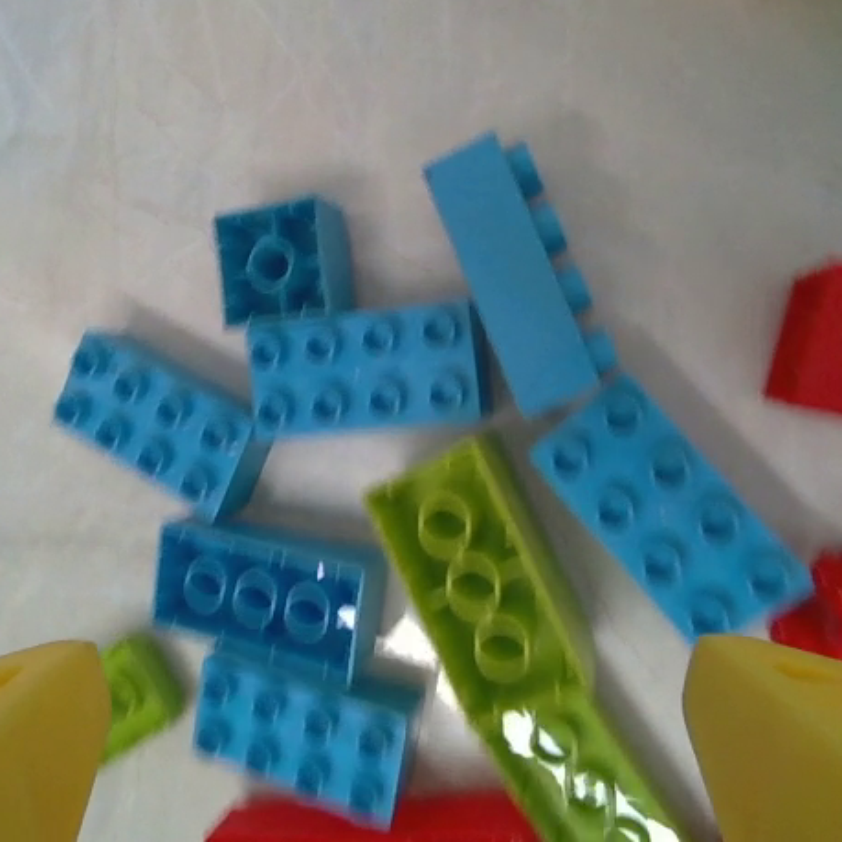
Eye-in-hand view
**Question:** Should the operator aim the camera further right or left to push the blue brick near 624,470 out of the frame sooner?
**Answer:** left

**Question:** If each half of the frame held a separate inventory, which half's inventory, left or right, would be missing the blue brick near 624,470?
**Answer:** left

